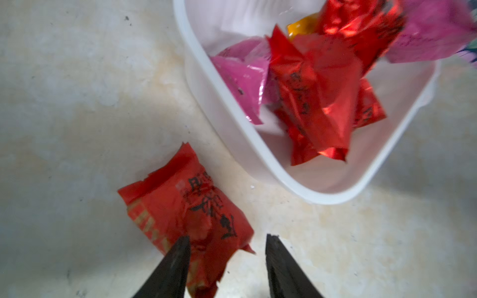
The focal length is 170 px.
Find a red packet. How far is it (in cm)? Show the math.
Position in the image: (315, 66)
Endpoints: (278, 86), (356, 98)
Size in the image = sqrt((356 - 278)^2 + (98 - 86)^2) = 79 px
True size ≈ 4.6 cm
Distance = focal length * true size / size in the image = 170 * 4.6 / 79 = 9.9 cm
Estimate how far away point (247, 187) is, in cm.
14.9
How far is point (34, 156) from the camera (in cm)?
10.7
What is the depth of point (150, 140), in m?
0.131
